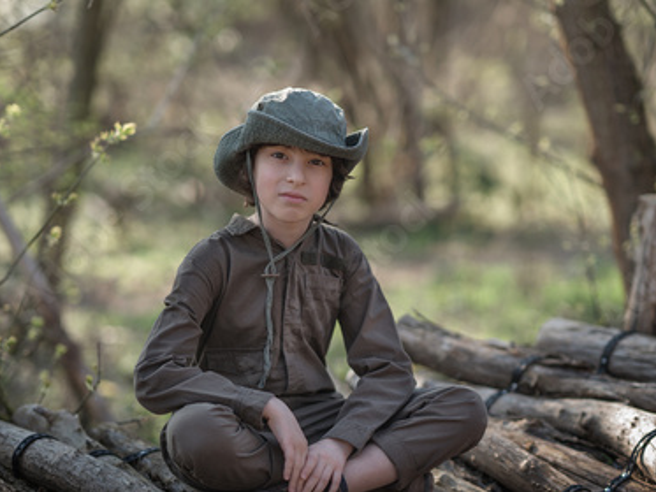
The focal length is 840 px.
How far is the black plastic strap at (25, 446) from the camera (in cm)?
285.4
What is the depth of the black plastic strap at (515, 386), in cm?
388.1
